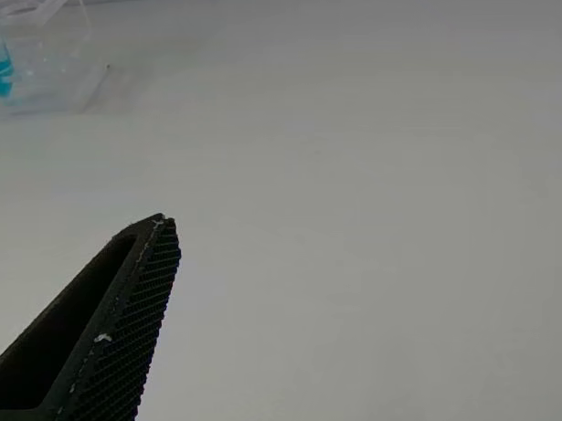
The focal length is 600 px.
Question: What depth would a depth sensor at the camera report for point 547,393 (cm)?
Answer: 25.0 centimetres

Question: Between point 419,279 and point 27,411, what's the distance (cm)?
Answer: 26.2 centimetres

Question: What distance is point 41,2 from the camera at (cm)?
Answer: 53.4 centimetres

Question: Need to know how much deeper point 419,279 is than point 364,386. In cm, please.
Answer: 4.7 centimetres

